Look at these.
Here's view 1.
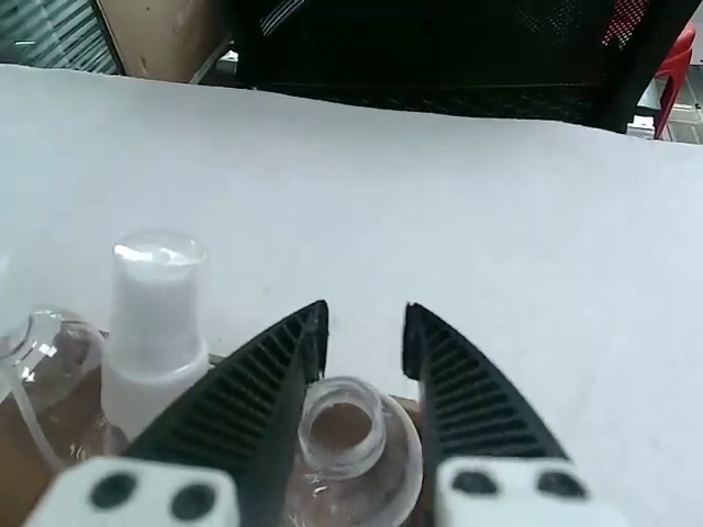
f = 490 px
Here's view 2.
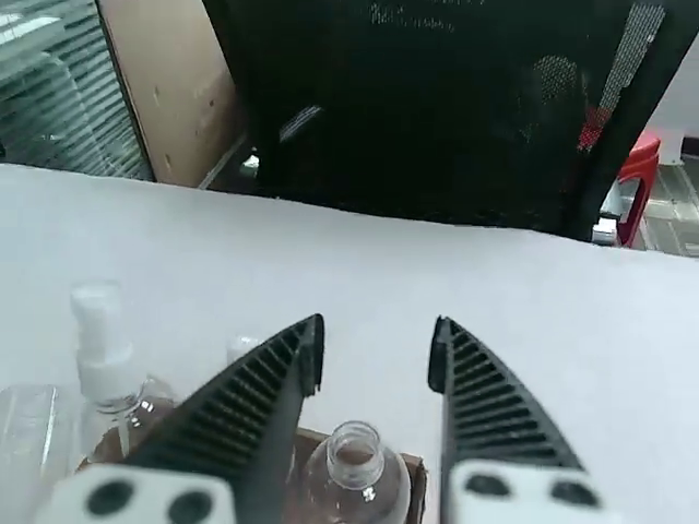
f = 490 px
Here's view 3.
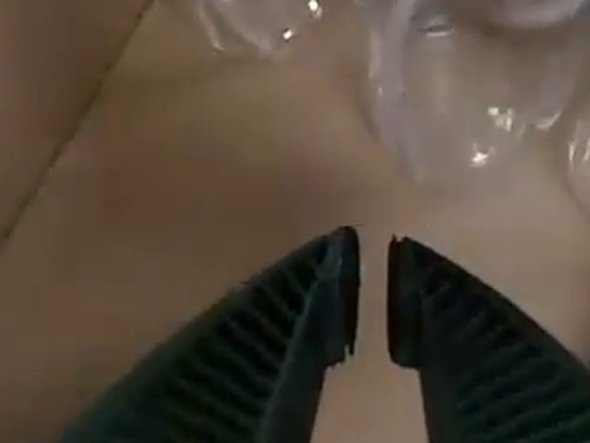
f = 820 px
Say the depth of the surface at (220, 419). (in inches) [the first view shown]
3.7

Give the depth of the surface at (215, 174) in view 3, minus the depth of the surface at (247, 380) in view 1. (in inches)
5.9

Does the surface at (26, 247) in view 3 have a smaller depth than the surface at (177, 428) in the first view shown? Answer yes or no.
no

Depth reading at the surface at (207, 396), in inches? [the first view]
3.9

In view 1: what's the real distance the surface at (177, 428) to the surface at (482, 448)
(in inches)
2.1

